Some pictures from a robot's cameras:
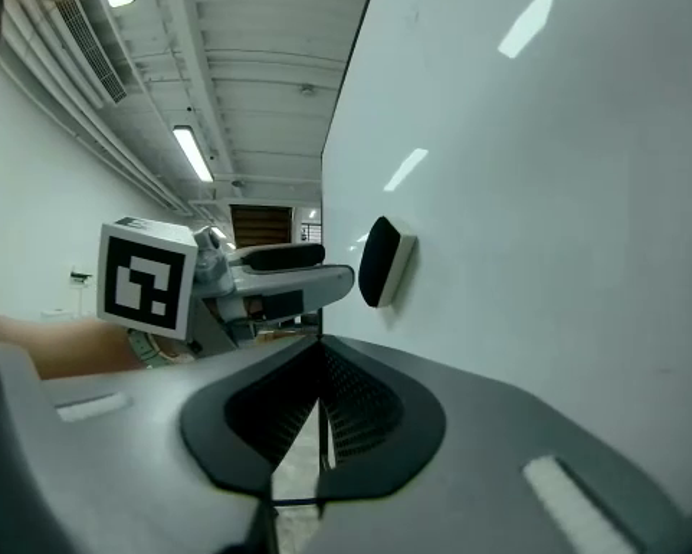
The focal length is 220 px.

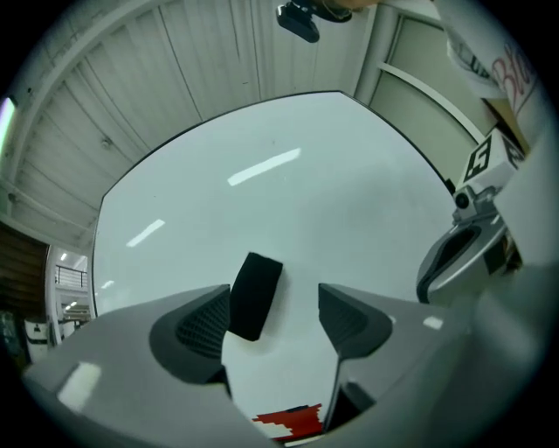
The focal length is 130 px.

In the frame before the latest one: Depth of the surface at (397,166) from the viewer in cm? 23.7cm
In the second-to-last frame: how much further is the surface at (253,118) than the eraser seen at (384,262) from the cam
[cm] 128.0cm
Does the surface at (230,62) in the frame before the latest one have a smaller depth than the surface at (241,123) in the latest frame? No
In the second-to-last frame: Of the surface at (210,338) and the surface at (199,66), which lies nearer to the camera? The surface at (210,338)
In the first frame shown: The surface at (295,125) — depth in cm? 169.6cm
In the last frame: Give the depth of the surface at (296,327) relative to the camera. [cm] 15.5cm
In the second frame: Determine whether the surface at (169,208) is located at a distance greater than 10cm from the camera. Yes
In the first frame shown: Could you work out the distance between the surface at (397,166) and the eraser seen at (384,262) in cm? 11.7cm
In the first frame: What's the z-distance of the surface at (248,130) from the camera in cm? 166.2cm
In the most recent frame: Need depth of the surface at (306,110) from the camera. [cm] 30.5cm
